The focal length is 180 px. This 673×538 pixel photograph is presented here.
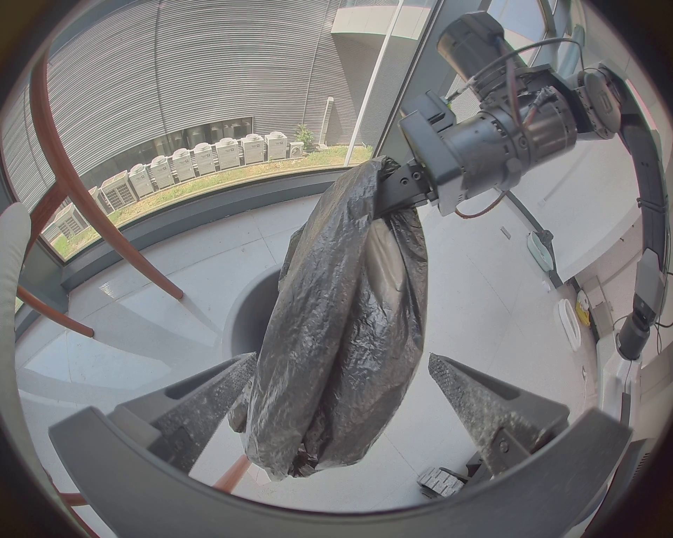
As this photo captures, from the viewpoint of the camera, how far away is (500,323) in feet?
2.02

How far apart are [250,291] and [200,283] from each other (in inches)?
13.06

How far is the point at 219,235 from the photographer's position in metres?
0.51

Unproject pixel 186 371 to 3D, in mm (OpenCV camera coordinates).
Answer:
(-342, 233, 306)

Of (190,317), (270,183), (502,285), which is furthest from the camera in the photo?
(502,285)

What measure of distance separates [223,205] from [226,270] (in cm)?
22.0

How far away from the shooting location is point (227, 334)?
0.587 ft

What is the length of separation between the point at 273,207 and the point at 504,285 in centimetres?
118.1

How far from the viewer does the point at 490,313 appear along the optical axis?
62.9cm

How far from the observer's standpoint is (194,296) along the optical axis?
398 millimetres

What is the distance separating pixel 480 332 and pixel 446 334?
19.5cm

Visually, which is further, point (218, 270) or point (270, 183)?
point (270, 183)

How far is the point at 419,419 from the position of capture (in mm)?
369

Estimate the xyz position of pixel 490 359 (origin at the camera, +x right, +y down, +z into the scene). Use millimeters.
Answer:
(572, 337, 509)

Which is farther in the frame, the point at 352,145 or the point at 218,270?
the point at 352,145

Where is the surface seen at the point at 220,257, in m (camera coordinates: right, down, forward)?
(-0.336, -0.033, 0.473)

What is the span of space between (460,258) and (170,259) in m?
1.12

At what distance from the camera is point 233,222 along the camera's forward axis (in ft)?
1.79

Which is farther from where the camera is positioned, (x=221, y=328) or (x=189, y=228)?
(x=189, y=228)

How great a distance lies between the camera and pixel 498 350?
0.54 meters

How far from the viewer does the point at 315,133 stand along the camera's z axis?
0.57m

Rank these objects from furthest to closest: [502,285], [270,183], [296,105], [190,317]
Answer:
1. [502,285]
2. [270,183]
3. [296,105]
4. [190,317]

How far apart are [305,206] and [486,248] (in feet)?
3.40
